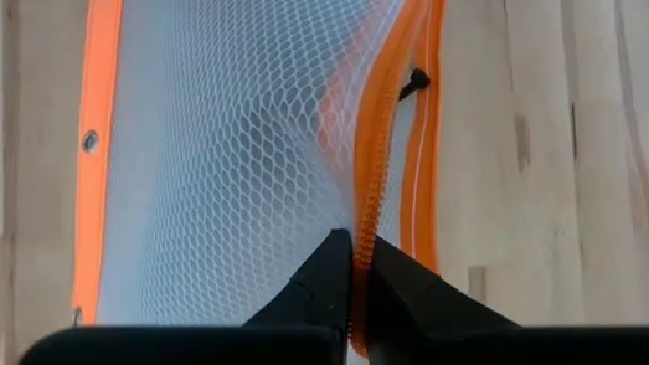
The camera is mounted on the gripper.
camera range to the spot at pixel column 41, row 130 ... 25.8 centimeters
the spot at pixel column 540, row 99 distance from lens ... 29.9 centimeters
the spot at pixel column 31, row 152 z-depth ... 25.7 centimeters
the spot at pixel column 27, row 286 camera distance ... 25.3 centimeters
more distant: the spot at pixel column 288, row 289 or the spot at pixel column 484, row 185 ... the spot at pixel column 484, row 185
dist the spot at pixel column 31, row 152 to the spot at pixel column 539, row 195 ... 35.2 centimeters
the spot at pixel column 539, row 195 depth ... 29.5 centimeters
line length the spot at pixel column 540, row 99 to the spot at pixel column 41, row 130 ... 35.0 centimeters
